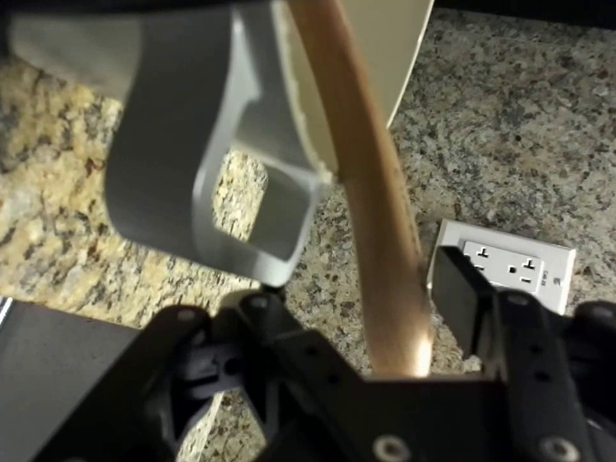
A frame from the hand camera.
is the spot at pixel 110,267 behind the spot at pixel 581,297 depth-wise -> No.
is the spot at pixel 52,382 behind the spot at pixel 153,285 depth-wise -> Yes.
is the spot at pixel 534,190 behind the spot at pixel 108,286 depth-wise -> Yes.
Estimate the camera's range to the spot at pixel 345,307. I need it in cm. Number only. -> 45.1
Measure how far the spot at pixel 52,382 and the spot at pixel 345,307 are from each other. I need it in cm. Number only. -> 25.5
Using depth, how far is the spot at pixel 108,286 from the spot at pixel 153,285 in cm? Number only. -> 4.0
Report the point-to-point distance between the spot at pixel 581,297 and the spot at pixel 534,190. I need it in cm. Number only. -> 10.4
